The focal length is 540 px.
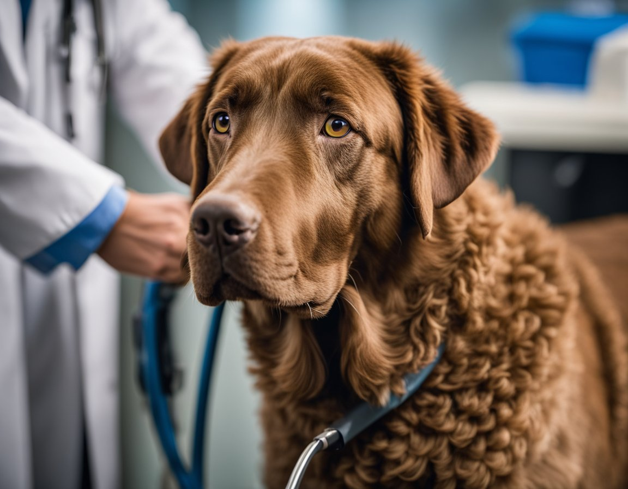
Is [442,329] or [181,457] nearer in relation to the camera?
[442,329]

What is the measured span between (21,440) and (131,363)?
93 centimetres

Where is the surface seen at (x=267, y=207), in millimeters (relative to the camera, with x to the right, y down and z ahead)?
(-74, -60, 873)

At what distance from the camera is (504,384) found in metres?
1.08

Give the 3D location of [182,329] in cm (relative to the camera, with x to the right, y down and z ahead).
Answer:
(-57, 37, 235)

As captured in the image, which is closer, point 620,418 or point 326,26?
point 620,418

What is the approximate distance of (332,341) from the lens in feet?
3.80

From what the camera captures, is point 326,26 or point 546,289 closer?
point 546,289

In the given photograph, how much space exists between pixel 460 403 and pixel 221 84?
80cm

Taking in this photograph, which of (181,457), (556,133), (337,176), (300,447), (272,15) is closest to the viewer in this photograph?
(337,176)

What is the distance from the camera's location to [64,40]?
1.34 m

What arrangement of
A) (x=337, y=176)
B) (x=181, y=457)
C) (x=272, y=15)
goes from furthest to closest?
1. (x=272, y=15)
2. (x=181, y=457)
3. (x=337, y=176)

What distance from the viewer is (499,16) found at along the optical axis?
122 inches

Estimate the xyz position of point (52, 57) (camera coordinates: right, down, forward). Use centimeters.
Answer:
(-66, -47, 137)

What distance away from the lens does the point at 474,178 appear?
1.05m

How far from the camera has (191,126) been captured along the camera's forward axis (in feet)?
3.97

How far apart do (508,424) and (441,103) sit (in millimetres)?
657

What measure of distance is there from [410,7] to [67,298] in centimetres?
246

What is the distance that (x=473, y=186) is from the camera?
4.05 ft

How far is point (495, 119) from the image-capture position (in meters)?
2.20

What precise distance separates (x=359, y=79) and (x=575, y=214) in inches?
68.7

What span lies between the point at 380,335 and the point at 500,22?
2652 mm

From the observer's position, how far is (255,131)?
1009 millimetres
